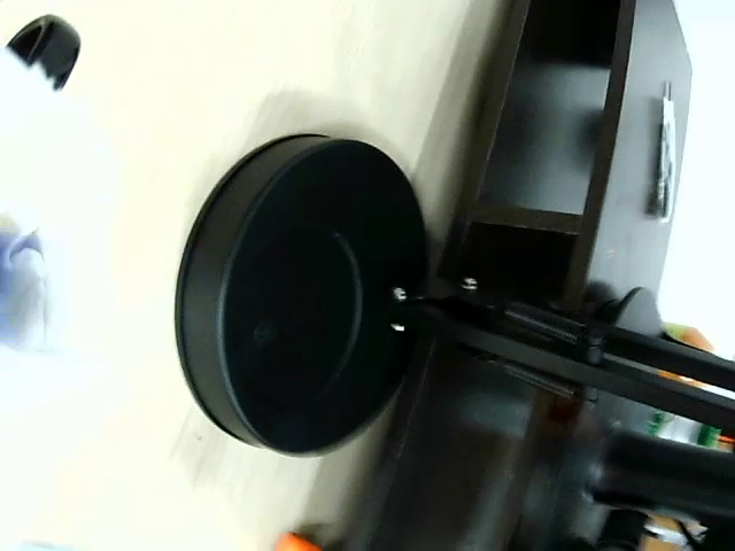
Of point 9,170 and point 126,266, the shallower in depth is point 9,170.
Point 13,417 sits 17.8 centimetres from the camera.
The depth of point 84,24 is 17.7 centimetres.
The Euclidean distance from point 203,209 to point 170,116 measures 3.5 centimetres.
